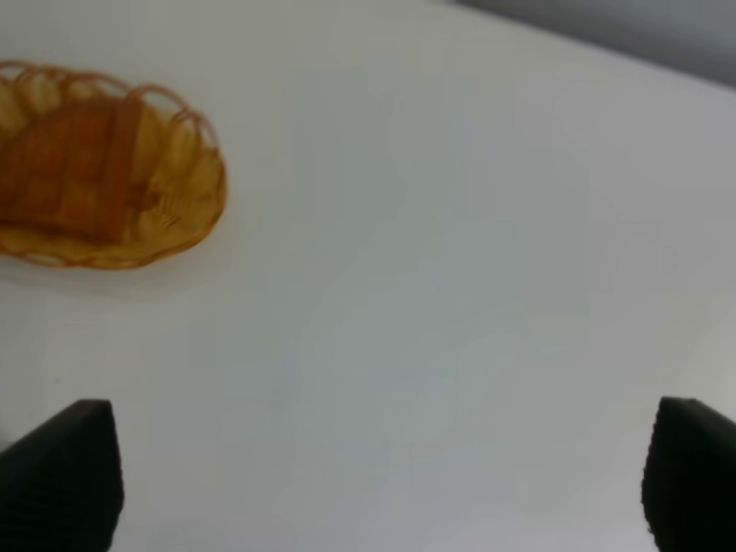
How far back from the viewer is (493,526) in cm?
41.2

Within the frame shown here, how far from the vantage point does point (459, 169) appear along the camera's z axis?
456 mm

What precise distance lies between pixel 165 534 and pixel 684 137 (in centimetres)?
42.1

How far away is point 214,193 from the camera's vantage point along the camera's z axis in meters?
0.399

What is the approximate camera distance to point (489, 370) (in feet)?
1.413

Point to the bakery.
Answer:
[73,171]

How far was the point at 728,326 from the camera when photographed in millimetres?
464

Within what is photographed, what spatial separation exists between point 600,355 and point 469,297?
0.092 metres

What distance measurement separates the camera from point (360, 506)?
40.1 centimetres

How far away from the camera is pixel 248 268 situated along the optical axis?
421 millimetres

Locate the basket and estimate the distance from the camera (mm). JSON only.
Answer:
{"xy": [190, 183], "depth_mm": 394}

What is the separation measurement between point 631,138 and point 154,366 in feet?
1.140

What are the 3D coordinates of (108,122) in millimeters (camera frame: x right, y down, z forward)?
(-142, -87, 386)

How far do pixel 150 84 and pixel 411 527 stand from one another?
307 mm

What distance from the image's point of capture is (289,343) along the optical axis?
1.361ft

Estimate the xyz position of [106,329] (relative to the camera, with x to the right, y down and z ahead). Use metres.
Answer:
(-0.147, 0.028, 0.397)
